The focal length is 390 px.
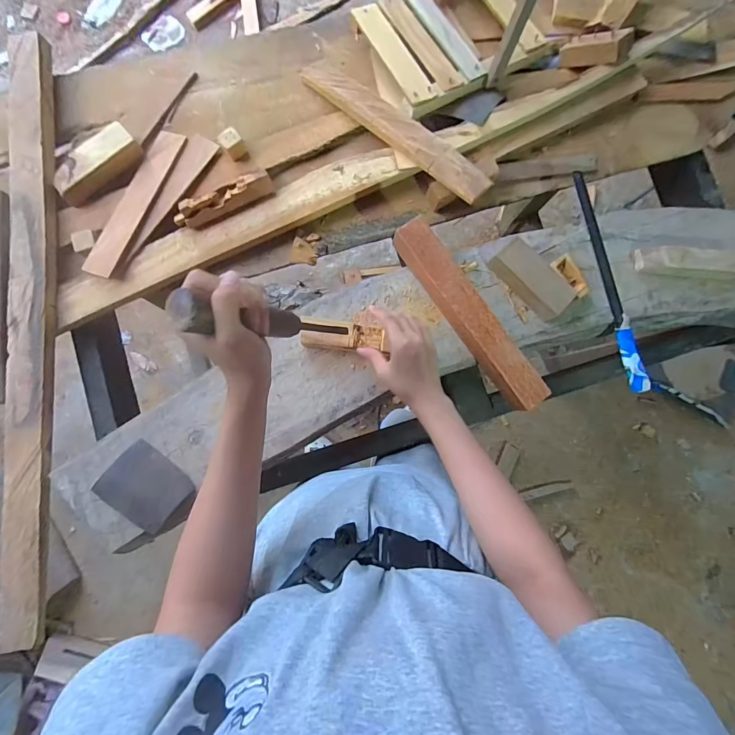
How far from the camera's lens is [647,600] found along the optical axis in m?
1.305

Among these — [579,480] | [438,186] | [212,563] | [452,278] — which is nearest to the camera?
[212,563]

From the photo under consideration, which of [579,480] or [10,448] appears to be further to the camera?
[579,480]

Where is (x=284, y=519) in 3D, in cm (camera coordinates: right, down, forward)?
(-9.2, 16.8, 42.9)

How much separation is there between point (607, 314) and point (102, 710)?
0.665 meters

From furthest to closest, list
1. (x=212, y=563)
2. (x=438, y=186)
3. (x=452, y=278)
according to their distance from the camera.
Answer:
(x=438, y=186)
(x=452, y=278)
(x=212, y=563)

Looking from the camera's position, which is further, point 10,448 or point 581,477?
point 581,477

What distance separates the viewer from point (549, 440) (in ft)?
4.192

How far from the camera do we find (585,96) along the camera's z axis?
25.17 inches

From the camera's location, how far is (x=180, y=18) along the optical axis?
4.491 ft

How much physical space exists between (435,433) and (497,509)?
9.8 cm

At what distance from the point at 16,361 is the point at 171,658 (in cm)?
49.7

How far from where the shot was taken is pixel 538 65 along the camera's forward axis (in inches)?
25.93

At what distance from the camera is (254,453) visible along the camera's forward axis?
34.3 cm

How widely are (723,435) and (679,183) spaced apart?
1.069 meters

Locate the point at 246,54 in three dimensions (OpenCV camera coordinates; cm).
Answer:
(-20.3, -52.7, 65.2)

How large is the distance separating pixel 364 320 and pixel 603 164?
0.495 m

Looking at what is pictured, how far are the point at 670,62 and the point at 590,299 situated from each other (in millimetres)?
496

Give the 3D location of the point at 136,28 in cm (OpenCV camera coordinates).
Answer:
(-82.2, -120.7, 137.5)

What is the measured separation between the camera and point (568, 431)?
4.193 feet

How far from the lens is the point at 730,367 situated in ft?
4.434

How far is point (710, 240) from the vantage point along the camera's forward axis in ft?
1.896

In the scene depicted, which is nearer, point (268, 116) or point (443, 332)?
point (443, 332)
